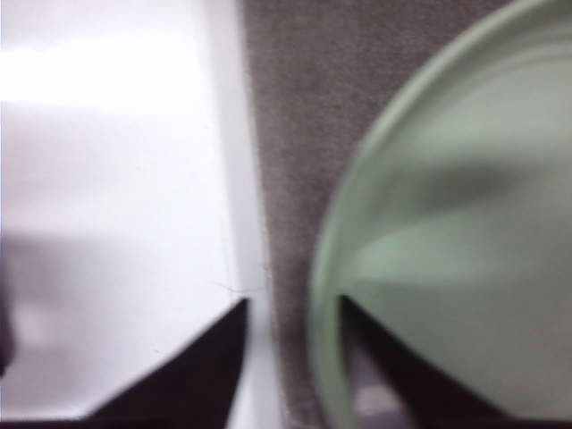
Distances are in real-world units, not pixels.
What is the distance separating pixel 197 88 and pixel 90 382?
0.463 feet

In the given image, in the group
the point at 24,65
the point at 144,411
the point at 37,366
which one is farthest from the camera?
the point at 37,366

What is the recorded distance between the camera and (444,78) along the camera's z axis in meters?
0.17

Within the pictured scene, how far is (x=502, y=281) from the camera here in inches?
7.12

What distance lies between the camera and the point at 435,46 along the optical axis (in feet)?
0.53

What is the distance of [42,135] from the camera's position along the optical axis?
0.542 feet

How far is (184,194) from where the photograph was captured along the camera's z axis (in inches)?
6.84

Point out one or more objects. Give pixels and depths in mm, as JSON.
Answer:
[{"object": "green plate", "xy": [447, 223], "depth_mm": 177}]

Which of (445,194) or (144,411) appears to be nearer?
(144,411)

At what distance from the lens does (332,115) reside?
0.552 ft

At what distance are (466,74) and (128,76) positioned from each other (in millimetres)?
138

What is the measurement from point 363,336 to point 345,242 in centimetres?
8.1

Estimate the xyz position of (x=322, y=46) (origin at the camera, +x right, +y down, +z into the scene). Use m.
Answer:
(0.012, -0.067, 0.163)

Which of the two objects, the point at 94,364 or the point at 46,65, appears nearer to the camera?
the point at 46,65

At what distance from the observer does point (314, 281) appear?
178 millimetres

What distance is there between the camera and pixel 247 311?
4.42 inches

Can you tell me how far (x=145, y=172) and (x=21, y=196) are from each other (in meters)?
0.05

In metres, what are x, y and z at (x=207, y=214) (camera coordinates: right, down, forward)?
(-0.037, 0.000, 0.176)
